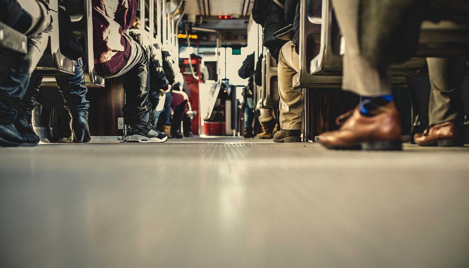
[request] Is the black leather boot at <79, 126> or the blue sock at <374, 104> the nearer one?
A) the black leather boot B) the blue sock
[reply] B
[request] Which would the camera see as farther away: the brown leather dress shoe at <367, 132> or the black sneaker at <145, 132>?
A) the black sneaker B) the brown leather dress shoe
[reply] A
[request] What's the camera depth reading for point <334, 60>?
A) 1.1 feet B) 2.5 feet C) 5.4 feet
[reply] C
[request] How far is point <365, 8> from where the picture was taken?
A) 2.2 feet B) 4.2 feet
[reply] B
[request] Estimate the real-world distance between the black sneaker at <145, 132> and the black leather boot at <79, 126>.
A) 5.1 feet B) 1.3 feet C) 2.6 feet D) 0.7 feet
[reply] B
[request] What's the range from the camera to point <367, 131>?
A) 4.3 feet B) 2.7 feet
[reply] A
